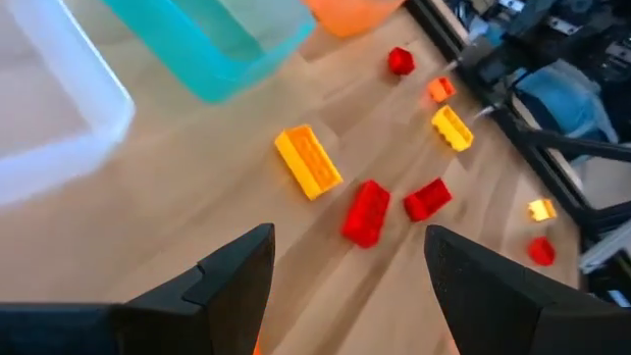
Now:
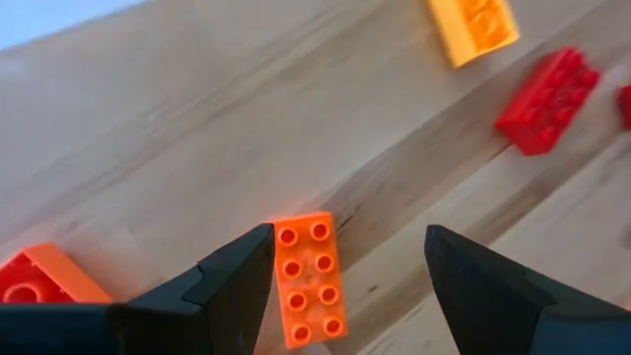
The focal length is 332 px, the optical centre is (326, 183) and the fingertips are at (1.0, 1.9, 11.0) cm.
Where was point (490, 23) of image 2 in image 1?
[324, 172]
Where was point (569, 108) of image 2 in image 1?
[380, 215]
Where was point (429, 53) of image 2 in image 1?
[292, 193]
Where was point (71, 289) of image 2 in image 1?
out of view
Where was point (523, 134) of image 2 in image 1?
[359, 235]
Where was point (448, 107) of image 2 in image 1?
[311, 225]
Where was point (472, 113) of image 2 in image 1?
[326, 227]
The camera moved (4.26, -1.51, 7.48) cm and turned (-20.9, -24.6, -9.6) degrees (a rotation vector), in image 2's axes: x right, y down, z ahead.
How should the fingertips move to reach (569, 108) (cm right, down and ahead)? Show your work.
Match in image 1: (380, 215)
Lens distortion: small, but there's too little parallax to triangulate reliably
Depth ≈ 19.6 cm
Right of the camera ≈ 14.6 cm
Down from the camera ≈ -4.5 cm
From the fingertips = (right, down, depth) − fingertips = (14.6, -4.5, 19.6) − (1.0, 1.9, 11.0) = (13.6, -6.4, 8.6) cm
Between the fingers? no
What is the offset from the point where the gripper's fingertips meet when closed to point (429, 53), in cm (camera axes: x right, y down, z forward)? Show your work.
Match in image 1: (292, 193)
Lens distortion: small
Corrected for the turn = (292, 193) rotated by (20.9, 24.6, 9.6) degrees = (452, 70)
Shift in x = 452 − 429 = 23 px
Pixels from centre = 452 − 326 = 126 px
Depth = (focal length × move right − pixels from centre × move ahead) / shift = (332 × 4.26 − 126 × 7.48) / 23 = (1414.32 − 942.48) / 23 = 471.84 / 23 = 20.5 cm
Right of the camera = (x − centre x) × depth / focal length = (429 − 326) × 20.5 / 332 = 6.4 cm
Down from the camera = (y − centre y) × depth / focal length = (53 − 183) × 20.5 / 332 = -8.0 cm
From the fingertips = (right, down, depth) − fingertips = (6.4, -8.0, 20.5) − (1.0, 1.9, 11.0) = (5.4, -9.9, 9.5) cm
Between the fingers? no
